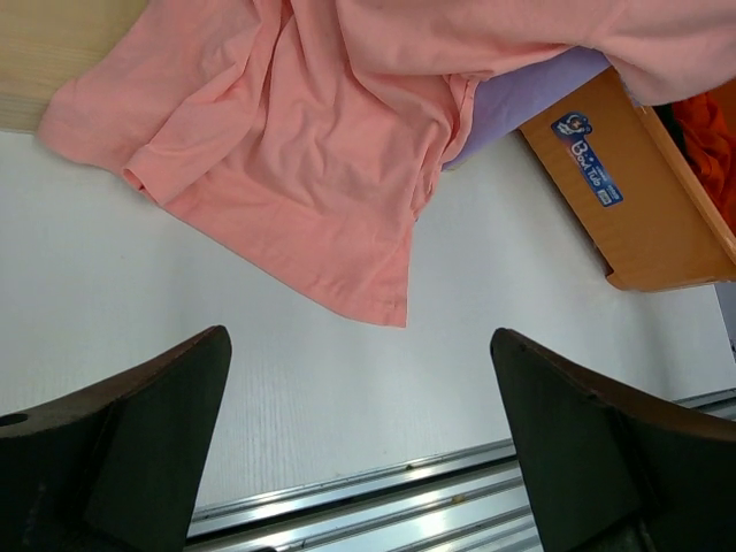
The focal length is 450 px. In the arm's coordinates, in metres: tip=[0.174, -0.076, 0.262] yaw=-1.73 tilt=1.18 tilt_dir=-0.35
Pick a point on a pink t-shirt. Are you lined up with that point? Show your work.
Pink t-shirt: at (311, 173)
Going straight down, the gripper lands at: (233, 376)
Error right in the picture ≈ 0.045 m
Error up in the picture ≈ 0.179 m
Picture right, in the arm's axes = (cos(yaw), sin(yaw)) = (cos(-1.73), sin(-1.73)) = (-0.159, -0.987)
Picture up, in the arm's axes = (-sin(yaw), cos(yaw)) = (0.987, -0.159)
Move = error right × picture right + error up × picture up = 0.045 × (-0.159, -0.987) + 0.179 × (0.987, -0.159) = (0.170, -0.073) m
New position = tip + move = (0.174, -0.076) + (0.170, -0.073) = (0.344, -0.149) m
Length of the move = √(0.170² + (-0.073)²) = 0.185 m
Lined up (within 0.02 m)? 0.185 ≥ 0.02, so no
